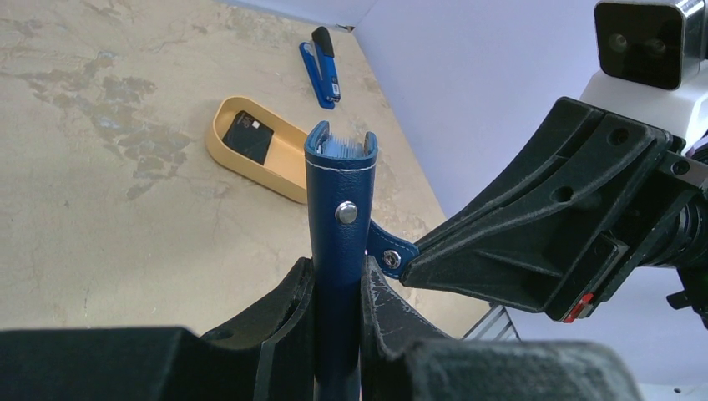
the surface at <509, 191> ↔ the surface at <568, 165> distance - 1 inch
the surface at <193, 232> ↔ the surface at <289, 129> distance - 8 inches
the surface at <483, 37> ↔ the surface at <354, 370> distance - 29 inches
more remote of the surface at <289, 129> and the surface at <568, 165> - the surface at <289, 129>
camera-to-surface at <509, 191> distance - 7 inches
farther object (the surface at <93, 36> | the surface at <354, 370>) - the surface at <93, 36>
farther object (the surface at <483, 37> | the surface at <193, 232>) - the surface at <483, 37>
